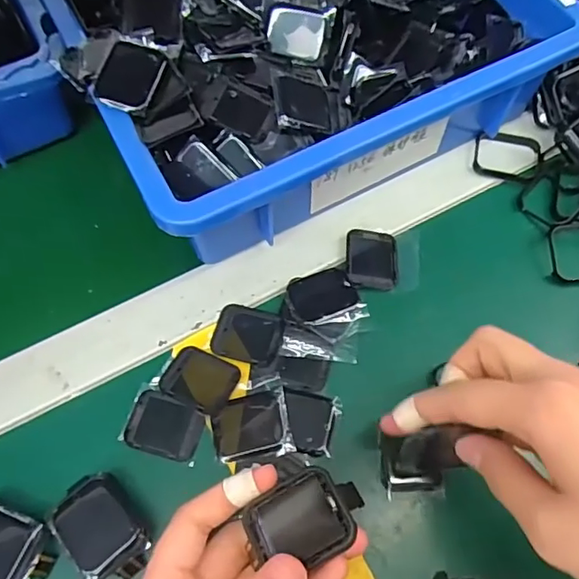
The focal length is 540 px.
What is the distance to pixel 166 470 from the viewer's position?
0.29 m

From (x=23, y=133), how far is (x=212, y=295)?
0.580ft

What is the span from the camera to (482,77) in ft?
1.01

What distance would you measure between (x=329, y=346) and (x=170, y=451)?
106 millimetres

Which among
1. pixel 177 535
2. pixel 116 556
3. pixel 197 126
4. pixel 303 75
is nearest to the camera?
pixel 177 535

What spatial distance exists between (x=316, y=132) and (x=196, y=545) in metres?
0.23

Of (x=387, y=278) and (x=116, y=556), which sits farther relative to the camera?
(x=387, y=278)

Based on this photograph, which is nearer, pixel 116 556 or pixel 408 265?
pixel 116 556

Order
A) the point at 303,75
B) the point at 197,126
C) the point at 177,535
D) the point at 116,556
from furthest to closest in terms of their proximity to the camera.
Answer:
the point at 303,75
the point at 197,126
the point at 116,556
the point at 177,535

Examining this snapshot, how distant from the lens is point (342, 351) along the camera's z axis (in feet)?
1.03

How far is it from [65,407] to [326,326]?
156 mm

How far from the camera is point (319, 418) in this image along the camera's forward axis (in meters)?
0.30

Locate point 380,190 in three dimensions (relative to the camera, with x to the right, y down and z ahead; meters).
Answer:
(0.061, -0.066, 0.360)

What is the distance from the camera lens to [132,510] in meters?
0.27

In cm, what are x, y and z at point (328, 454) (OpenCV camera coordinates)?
(2.1, 8.9, 29.1)

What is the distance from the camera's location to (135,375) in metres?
0.31

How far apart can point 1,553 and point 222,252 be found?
19.2 centimetres

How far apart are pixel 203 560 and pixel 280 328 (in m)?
0.13

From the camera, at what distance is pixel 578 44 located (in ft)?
1.05

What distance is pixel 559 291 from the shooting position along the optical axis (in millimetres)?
333

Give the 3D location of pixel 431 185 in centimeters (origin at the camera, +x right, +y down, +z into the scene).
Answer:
(9.6, -7.1, 36.5)

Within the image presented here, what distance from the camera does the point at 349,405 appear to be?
0.30 metres

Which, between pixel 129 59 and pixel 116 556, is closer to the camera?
pixel 116 556
